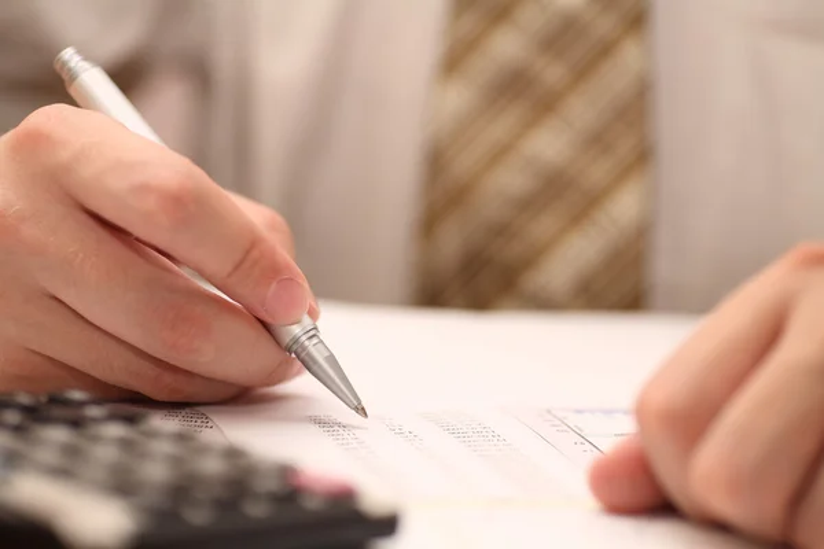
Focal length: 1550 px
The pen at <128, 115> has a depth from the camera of 41.0cm.
